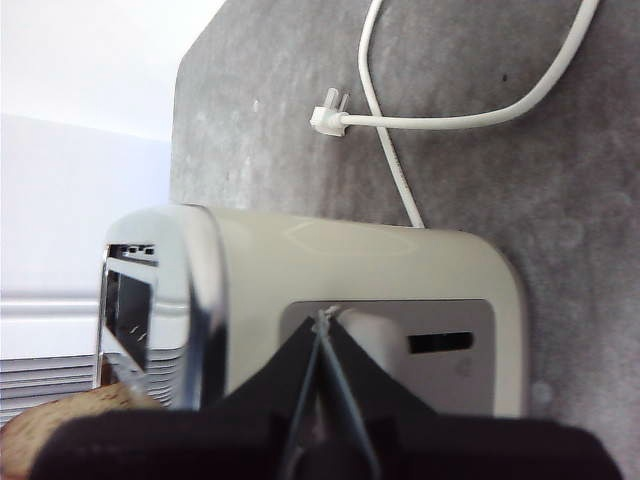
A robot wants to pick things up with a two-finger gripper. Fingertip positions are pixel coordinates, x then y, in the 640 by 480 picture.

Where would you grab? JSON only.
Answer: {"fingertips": [[401, 146], [408, 105]]}

